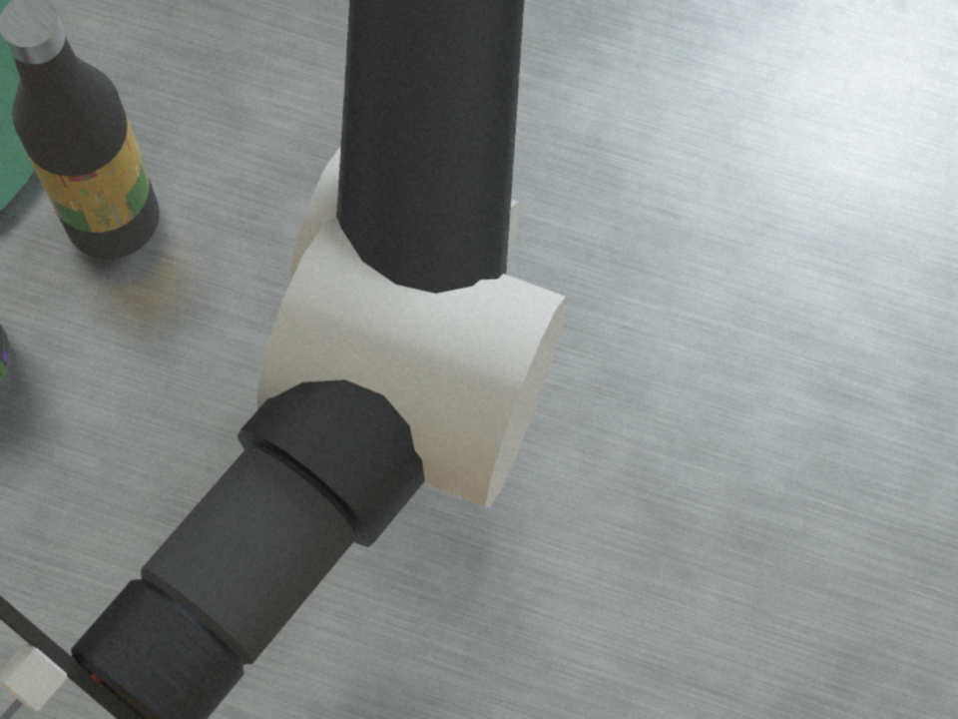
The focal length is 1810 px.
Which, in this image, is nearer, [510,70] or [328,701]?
[510,70]

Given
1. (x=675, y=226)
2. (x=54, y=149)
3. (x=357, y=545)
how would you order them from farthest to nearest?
(x=675, y=226) > (x=357, y=545) > (x=54, y=149)

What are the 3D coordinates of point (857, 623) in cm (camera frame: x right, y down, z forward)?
(21.9, 15.3, 105.0)

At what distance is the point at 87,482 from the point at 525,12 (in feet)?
1.365

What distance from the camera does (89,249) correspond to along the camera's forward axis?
111.8 cm

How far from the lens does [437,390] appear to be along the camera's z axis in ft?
2.291

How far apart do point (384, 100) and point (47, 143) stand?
34.6 centimetres

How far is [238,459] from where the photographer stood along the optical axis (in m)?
0.713

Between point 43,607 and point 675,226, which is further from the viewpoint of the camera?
point 675,226

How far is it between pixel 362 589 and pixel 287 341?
0.377 metres

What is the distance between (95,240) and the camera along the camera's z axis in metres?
1.102

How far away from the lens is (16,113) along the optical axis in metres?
0.995

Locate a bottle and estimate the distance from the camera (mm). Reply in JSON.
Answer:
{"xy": [77, 137], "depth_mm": 990}

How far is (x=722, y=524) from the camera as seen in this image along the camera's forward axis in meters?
1.071

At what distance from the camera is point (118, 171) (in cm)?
103.9

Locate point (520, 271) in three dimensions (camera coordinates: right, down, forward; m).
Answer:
(0.026, -0.055, 1.127)

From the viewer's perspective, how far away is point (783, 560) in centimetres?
106.3
